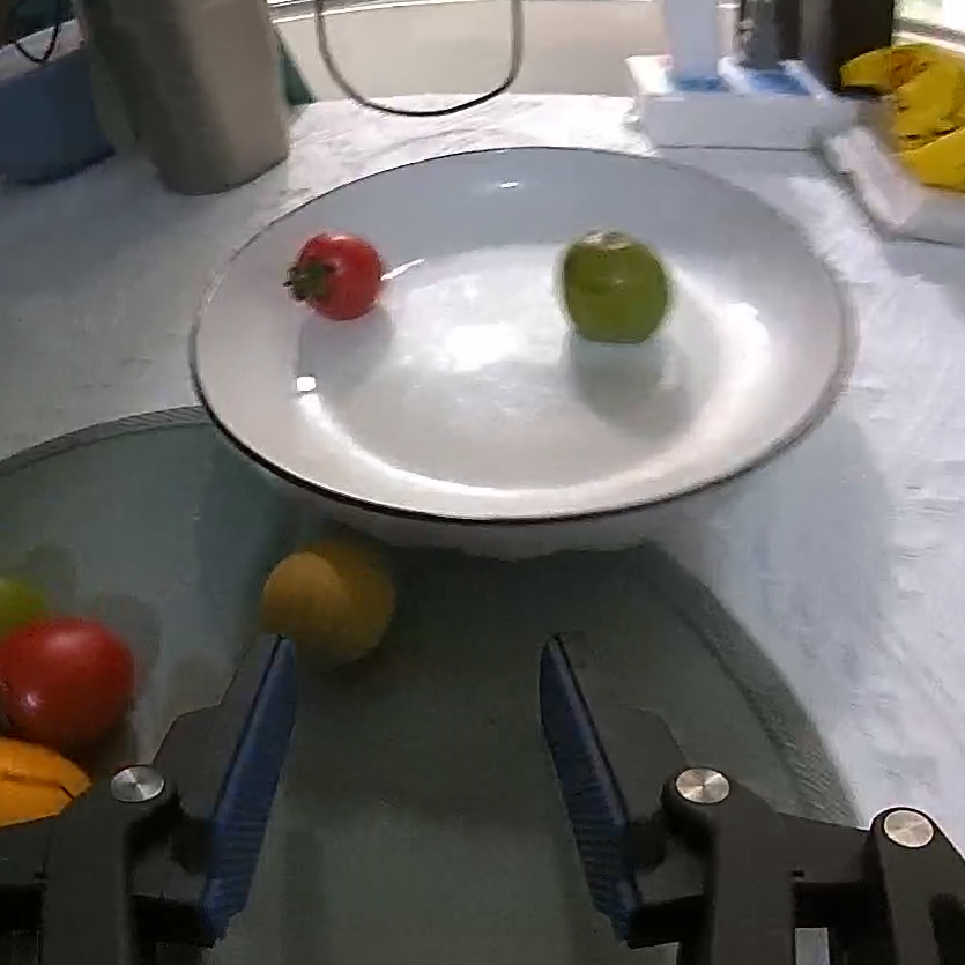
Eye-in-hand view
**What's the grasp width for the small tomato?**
2.9 centimetres.

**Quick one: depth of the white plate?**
17.6 centimetres.

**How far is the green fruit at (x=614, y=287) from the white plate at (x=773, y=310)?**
4.8 centimetres.

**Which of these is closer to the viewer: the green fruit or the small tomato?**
The green fruit.

